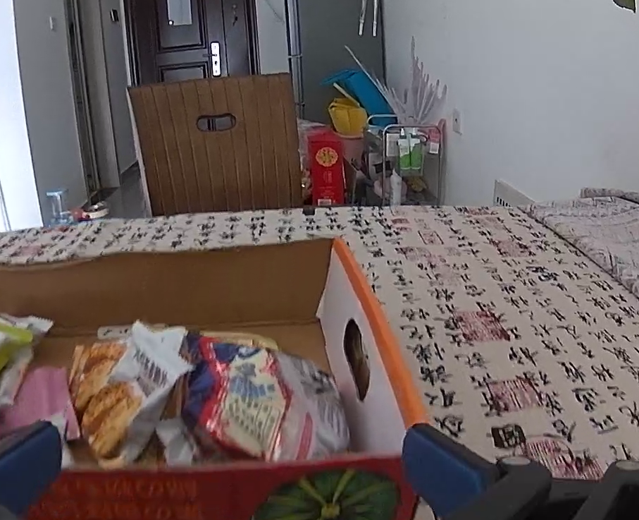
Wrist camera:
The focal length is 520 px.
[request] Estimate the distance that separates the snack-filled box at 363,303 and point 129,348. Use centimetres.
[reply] 13.3 centimetres
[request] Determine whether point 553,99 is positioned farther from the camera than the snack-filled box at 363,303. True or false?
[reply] true
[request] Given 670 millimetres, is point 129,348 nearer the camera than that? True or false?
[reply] true
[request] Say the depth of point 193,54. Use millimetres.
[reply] 4334 millimetres
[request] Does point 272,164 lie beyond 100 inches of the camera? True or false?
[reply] false
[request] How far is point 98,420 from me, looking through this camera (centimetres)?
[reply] 24.7 centimetres
